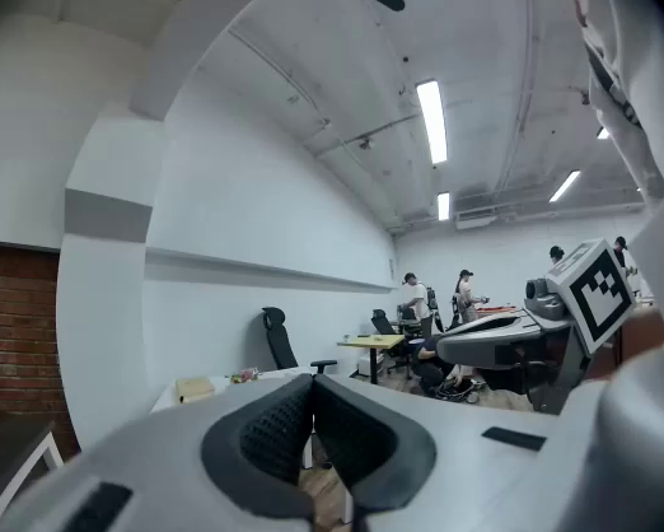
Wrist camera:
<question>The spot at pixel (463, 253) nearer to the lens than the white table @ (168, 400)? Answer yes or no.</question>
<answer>No.</answer>
